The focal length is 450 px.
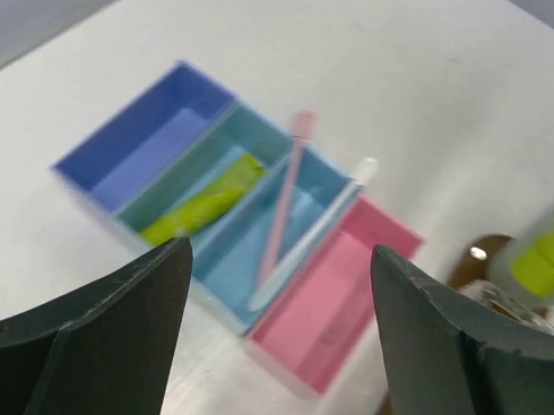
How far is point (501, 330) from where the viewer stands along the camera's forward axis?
7.6 centimetres

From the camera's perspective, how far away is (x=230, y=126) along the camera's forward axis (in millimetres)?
456

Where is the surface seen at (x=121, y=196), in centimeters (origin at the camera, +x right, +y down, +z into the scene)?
(-15.8, -1.2, 45.7)

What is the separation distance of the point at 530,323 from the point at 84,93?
501 mm

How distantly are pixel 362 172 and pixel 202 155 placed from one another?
158 mm

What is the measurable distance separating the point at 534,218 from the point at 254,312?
347mm

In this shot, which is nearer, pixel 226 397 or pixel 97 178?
pixel 226 397

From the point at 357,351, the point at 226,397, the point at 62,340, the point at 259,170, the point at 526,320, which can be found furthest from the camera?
the point at 259,170

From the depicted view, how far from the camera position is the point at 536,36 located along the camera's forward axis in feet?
2.123

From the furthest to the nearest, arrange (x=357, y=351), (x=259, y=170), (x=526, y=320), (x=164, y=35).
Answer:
(x=164, y=35) → (x=259, y=170) → (x=357, y=351) → (x=526, y=320)

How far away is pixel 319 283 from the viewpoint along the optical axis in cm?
44.5

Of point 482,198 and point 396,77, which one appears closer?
point 482,198

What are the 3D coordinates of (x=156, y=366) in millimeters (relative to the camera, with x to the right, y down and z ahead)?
(-31, 42, 118)

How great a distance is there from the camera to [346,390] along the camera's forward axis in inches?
16.08

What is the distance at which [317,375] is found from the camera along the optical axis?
0.404 m

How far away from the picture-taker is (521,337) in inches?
2.83

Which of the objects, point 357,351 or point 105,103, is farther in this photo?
point 105,103

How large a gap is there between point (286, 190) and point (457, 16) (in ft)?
1.426

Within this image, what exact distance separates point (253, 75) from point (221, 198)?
0.618 feet

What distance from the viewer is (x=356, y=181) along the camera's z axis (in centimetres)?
40.5

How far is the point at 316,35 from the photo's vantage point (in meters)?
0.589

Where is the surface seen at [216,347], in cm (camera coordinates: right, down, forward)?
(-5.5, 12.8, 41.1)

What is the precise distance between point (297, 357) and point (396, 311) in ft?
1.058
